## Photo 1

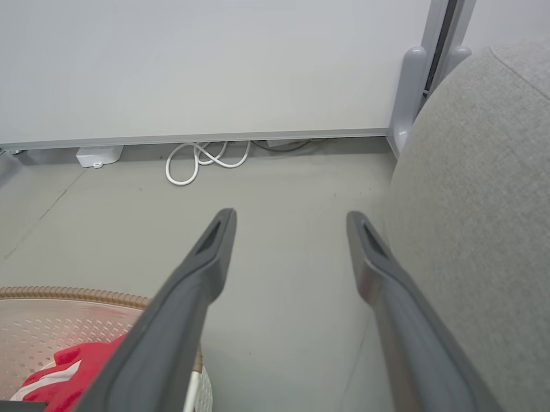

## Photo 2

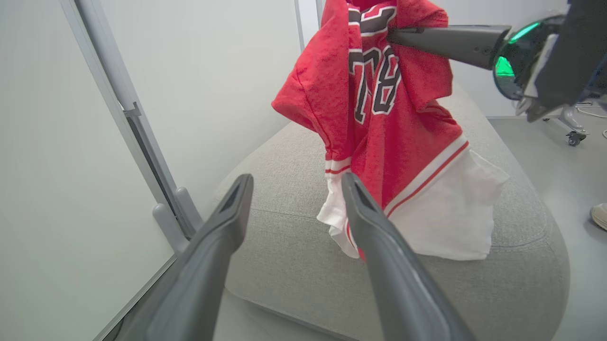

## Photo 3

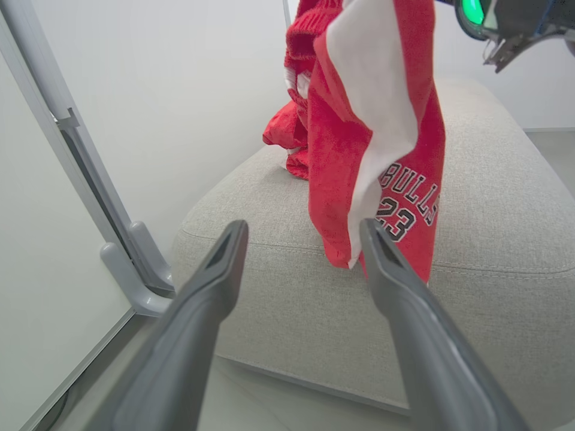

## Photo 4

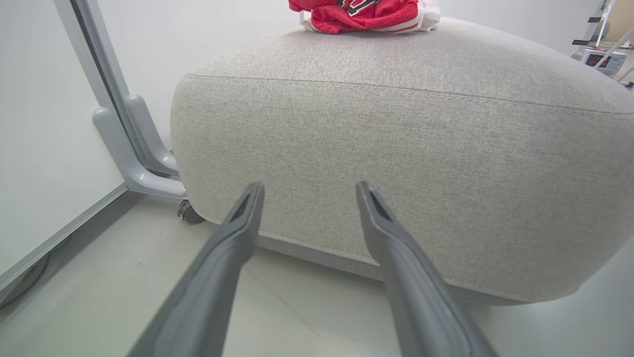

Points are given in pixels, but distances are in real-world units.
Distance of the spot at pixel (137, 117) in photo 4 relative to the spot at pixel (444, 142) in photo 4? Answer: Roughly 60.5 cm.
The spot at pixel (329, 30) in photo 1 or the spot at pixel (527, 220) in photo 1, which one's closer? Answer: The spot at pixel (527, 220) in photo 1.
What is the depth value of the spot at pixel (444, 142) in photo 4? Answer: Roughly 21.5 cm.
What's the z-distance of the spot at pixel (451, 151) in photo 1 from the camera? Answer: Roughly 20.3 cm.
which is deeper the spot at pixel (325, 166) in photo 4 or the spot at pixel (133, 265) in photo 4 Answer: The spot at pixel (133, 265) in photo 4.
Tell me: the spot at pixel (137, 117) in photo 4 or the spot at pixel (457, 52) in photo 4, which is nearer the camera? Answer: The spot at pixel (457, 52) in photo 4.
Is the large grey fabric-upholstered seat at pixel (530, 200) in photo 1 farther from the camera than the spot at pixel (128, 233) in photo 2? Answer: No.
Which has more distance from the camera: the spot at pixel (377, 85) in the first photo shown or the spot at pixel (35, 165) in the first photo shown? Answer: The spot at pixel (35, 165) in the first photo shown.
